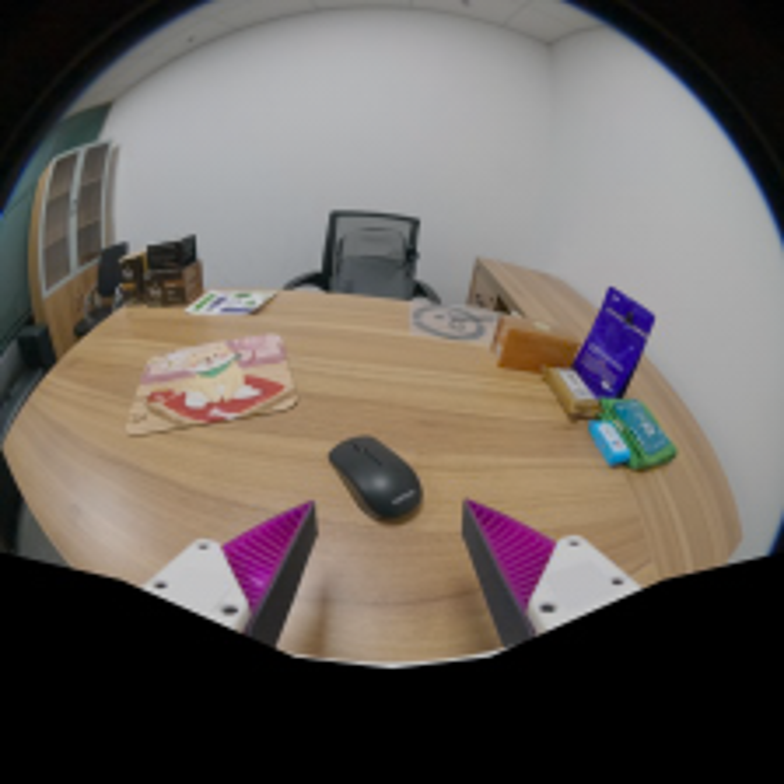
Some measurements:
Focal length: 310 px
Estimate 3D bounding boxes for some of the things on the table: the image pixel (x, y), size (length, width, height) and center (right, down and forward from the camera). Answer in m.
black computer mouse: [379, 481], [0.097, 0.053, 0.033], [-0.018, 0.085, 0.289] m

